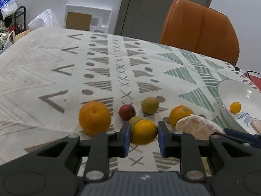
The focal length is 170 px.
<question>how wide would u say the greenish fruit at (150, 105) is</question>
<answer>2.7 cm</answer>
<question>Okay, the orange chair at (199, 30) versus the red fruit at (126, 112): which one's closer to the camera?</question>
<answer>the red fruit</answer>
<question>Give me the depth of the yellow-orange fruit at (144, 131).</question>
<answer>13.0 cm</answer>
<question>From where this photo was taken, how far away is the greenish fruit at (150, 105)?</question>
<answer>25.7 cm</answer>
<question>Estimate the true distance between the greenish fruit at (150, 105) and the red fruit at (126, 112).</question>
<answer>4.2 cm</answer>
